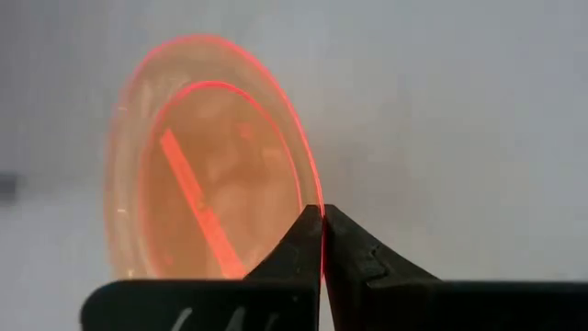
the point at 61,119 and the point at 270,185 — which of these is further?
the point at 61,119

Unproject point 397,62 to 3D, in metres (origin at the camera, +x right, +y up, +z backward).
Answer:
(0.066, 0.069, -0.195)

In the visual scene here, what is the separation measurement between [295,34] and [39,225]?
0.23m

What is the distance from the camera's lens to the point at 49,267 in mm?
213

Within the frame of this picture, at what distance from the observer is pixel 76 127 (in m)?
0.21

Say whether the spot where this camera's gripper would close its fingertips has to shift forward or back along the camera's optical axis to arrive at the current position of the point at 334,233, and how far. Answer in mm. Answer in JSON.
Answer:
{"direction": "back", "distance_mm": 30}

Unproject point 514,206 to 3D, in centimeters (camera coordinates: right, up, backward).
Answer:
(14.2, -2.5, -19.2)

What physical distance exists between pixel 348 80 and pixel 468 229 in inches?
4.96

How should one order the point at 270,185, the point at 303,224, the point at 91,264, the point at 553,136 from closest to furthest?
the point at 303,224, the point at 270,185, the point at 553,136, the point at 91,264

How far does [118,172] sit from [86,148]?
0.03m

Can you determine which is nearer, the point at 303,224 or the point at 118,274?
the point at 303,224

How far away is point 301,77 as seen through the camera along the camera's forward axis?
0.20 metres

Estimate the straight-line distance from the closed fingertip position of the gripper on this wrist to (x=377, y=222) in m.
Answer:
0.10

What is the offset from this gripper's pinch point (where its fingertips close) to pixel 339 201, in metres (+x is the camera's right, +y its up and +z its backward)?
(0.019, -0.003, -0.090)

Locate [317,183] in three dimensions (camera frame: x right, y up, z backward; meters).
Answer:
(0.014, -0.010, -0.197)

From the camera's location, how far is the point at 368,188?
0.650 ft

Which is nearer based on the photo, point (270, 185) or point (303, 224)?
point (303, 224)

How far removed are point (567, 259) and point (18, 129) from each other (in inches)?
15.25

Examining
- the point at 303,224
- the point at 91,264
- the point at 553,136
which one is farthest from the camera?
the point at 91,264

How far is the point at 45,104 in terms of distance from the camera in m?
0.21

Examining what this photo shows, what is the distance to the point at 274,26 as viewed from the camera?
19.9cm

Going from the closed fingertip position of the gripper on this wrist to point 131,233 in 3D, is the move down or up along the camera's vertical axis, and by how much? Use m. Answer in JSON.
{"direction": "down", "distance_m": 0.026}

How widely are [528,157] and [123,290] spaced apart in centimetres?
23.3

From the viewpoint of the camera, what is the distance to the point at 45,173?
0.696 ft

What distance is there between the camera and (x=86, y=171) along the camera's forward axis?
210mm

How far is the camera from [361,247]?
7.0 centimetres

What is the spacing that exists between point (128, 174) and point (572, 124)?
0.969 feet
